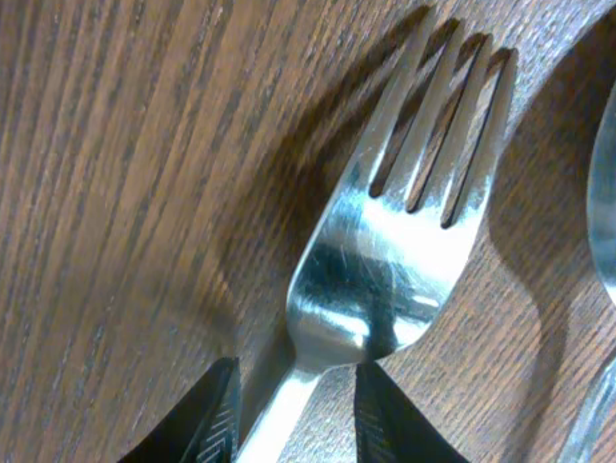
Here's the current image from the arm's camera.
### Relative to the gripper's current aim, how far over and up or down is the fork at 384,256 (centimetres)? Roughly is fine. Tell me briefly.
I'd say 2 centimeters right and 3 centimeters up.

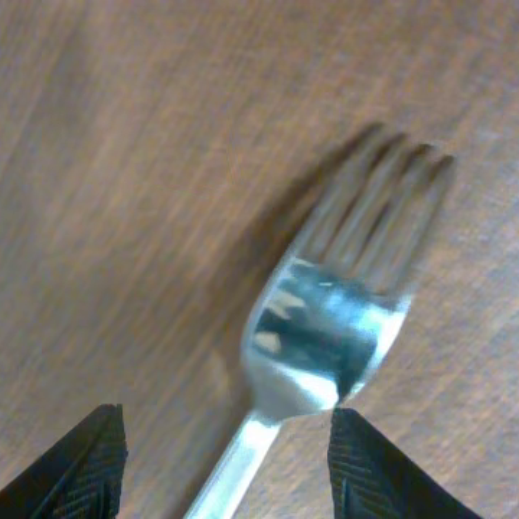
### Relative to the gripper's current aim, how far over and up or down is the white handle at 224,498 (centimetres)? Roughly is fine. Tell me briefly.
I'd say 0 centimeters right and 4 centimeters down.

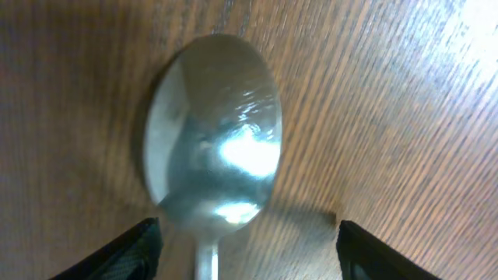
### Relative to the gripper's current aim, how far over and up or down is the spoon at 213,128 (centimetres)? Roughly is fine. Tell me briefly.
I'd say 1 centimeter left and 4 centimeters up.

